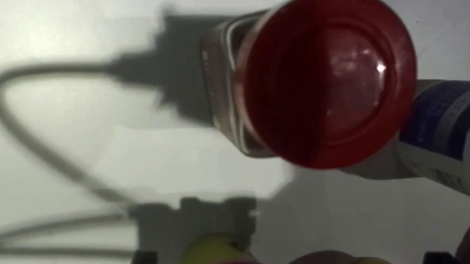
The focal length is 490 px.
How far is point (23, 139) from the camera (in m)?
0.221
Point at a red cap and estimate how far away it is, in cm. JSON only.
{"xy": [325, 75], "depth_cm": 11.8}
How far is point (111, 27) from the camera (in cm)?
21.1
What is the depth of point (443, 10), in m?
0.220
